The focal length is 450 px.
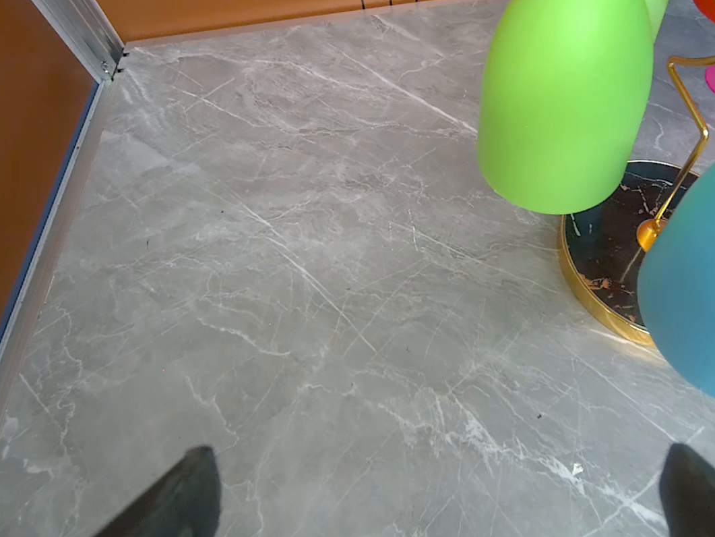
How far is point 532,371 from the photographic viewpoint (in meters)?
0.323

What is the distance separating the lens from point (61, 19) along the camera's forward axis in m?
0.577

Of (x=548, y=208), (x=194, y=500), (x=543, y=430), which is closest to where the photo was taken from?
(x=194, y=500)

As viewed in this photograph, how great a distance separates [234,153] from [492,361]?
31.8cm

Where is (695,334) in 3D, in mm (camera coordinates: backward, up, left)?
(-155, -24, -128)

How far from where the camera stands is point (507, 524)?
0.945 ft

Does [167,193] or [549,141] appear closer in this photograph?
[549,141]

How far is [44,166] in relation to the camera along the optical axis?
1.782 feet

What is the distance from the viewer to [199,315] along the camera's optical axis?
403mm

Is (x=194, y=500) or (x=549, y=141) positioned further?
(x=549, y=141)

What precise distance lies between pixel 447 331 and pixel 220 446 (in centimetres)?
17.4

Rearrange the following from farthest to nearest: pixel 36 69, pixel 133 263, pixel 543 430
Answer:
pixel 36 69, pixel 133 263, pixel 543 430

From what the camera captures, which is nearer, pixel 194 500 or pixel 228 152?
pixel 194 500

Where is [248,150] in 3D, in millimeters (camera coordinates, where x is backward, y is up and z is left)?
(-479, 114, 106)

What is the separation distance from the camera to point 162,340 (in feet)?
1.313

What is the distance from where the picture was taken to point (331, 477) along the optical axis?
326 mm

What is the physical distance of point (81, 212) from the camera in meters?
0.480

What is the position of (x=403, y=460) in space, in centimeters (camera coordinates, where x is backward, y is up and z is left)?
(-31.9, -11.8, -3.4)

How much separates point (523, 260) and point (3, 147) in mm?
502

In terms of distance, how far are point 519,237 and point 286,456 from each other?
23.4 centimetres

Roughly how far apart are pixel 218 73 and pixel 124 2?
170 mm

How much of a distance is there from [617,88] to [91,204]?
47.5 centimetres

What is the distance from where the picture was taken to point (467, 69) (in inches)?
18.82
